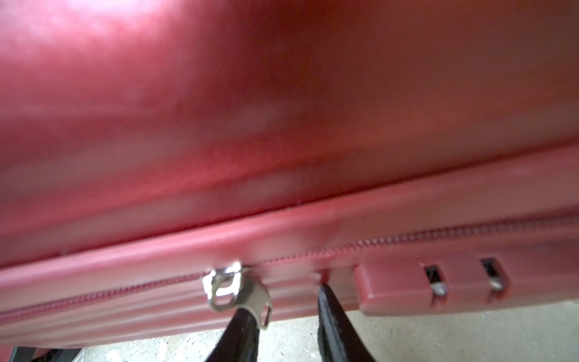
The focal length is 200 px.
> What is the distance between the camera and point (207,347) in millimeters?
about 167 millimetres
> what depth is point (482,343) at
Report lengths in millimeters.
about 127 millimetres
> Range to point (185,340) in millimeters?
about 175 millimetres
> Say the depth of point (402,325). Report lengths in millimeters.
about 142 millimetres
